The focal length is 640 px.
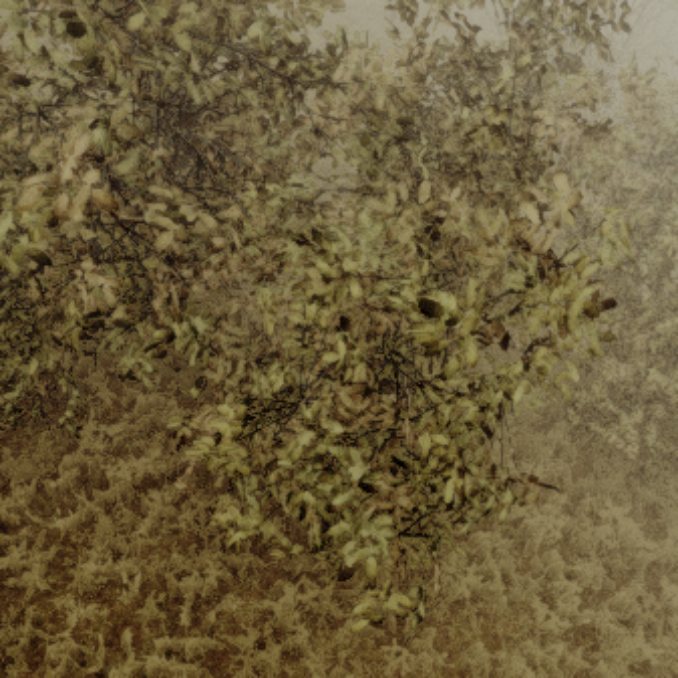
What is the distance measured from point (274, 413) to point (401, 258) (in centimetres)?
247

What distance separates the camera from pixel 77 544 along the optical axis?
791 centimetres

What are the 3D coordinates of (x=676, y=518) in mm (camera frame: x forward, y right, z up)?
(8817, 4867, -2548)

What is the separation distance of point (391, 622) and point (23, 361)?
15.9ft

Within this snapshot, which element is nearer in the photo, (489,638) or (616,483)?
(489,638)

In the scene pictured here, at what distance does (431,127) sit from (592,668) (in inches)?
260

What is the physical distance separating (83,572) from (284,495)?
3728 millimetres

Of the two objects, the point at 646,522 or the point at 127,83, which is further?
the point at 646,522

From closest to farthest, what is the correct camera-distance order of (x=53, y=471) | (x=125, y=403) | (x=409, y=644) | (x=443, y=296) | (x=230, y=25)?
1. (x=443, y=296)
2. (x=230, y=25)
3. (x=409, y=644)
4. (x=53, y=471)
5. (x=125, y=403)

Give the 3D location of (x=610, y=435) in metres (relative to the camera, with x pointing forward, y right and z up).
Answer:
(8.48, 3.75, -1.30)

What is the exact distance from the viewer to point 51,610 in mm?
7469

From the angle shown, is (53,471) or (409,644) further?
(53,471)

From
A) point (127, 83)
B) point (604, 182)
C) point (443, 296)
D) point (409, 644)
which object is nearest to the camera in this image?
point (443, 296)

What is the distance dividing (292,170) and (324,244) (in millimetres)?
3038

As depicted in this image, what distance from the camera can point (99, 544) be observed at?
25.5ft

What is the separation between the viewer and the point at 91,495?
27.1 feet

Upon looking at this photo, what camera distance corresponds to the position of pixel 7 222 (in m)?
4.10

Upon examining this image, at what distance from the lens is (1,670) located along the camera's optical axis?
23.3ft

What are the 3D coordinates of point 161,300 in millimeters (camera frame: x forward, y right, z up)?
(6218, -1542, 391)

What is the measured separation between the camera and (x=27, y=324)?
819 centimetres

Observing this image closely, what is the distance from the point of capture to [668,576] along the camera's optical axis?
8.58 meters

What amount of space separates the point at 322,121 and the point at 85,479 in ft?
17.4

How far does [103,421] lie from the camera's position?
8.89 metres
